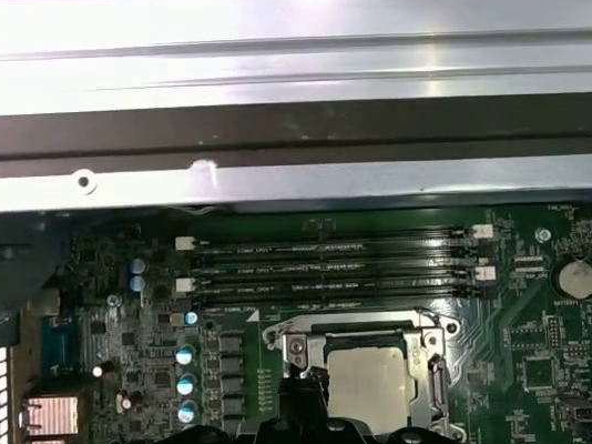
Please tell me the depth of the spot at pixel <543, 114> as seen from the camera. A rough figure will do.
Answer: I'd say 8 centimetres.
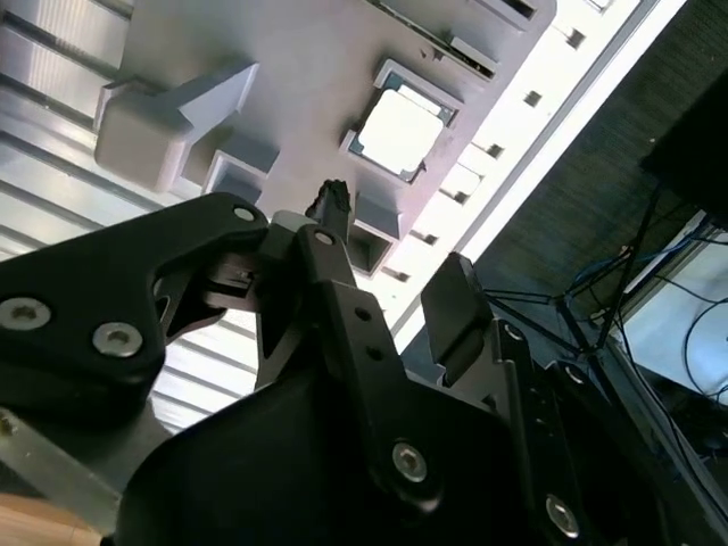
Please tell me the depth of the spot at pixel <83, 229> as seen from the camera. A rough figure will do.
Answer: I'd say 35 centimetres.
